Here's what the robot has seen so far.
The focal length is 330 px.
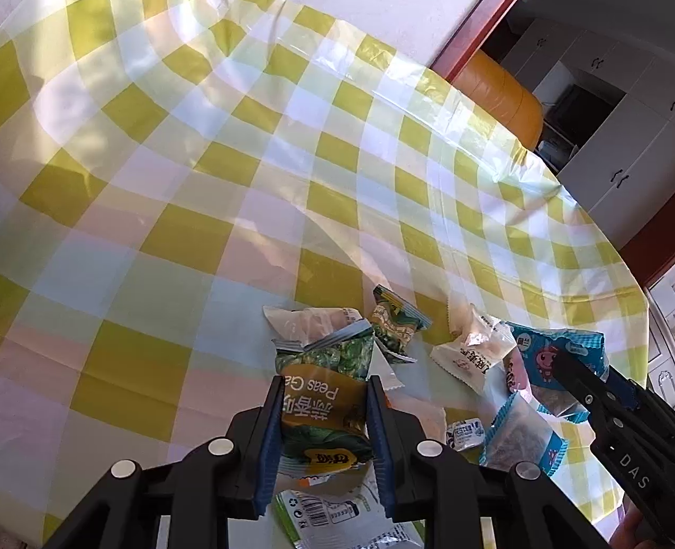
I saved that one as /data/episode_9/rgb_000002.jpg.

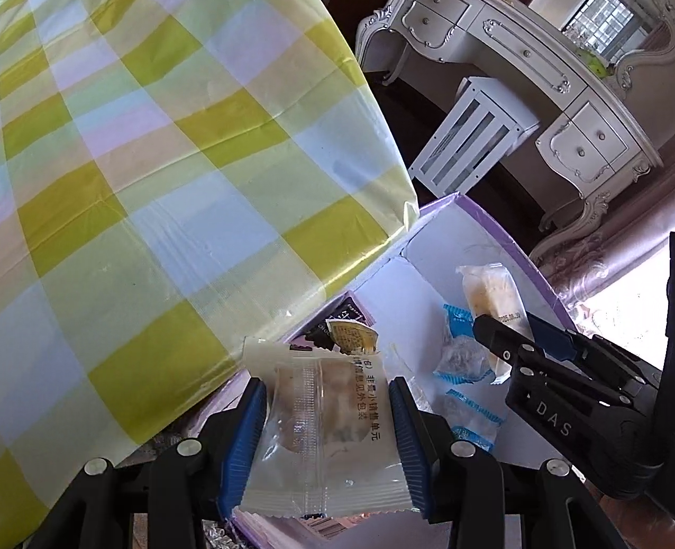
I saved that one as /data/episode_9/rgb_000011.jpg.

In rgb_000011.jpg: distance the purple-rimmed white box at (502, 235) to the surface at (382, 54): 152.3 cm
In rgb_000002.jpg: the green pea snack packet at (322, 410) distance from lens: 9.7 cm
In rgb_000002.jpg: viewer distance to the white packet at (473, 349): 24.8 cm
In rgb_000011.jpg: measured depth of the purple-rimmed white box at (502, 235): 28.6 cm
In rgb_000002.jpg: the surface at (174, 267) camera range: 19.2 cm
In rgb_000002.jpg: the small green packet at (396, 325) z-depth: 22.7 cm
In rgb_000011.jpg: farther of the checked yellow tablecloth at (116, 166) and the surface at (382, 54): The surface at (382, 54)
